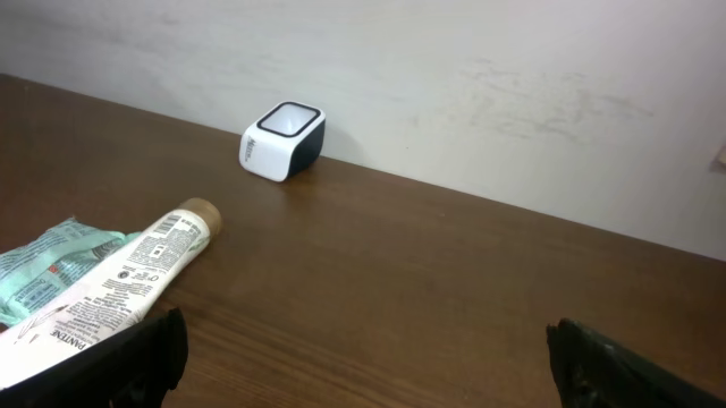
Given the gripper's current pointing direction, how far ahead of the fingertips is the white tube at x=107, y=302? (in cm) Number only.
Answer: 13.8
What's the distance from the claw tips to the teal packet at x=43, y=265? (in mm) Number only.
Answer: 293
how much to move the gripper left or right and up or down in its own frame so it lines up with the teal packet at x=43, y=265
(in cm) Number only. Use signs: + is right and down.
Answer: (-23.6, 8.4)
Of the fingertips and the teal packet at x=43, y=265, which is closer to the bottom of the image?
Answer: the fingertips
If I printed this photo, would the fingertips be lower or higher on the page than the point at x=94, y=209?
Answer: lower
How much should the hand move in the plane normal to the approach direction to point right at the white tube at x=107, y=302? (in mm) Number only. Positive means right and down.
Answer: (-185, 105)
